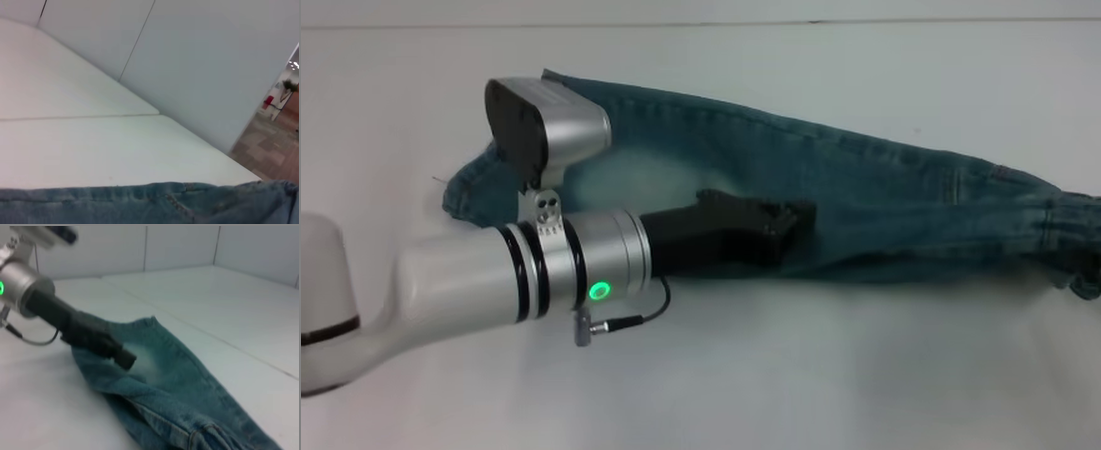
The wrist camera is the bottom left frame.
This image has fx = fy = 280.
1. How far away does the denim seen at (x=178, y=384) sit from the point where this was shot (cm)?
42.7 centimetres.
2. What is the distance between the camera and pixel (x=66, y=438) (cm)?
32.9 centimetres.
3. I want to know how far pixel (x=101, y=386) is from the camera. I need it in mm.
399 millimetres.
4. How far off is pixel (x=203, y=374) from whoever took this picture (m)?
0.445 metres.
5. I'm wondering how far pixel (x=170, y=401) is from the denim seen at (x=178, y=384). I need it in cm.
6.9 centimetres.
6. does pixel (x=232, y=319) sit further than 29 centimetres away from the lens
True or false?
True.
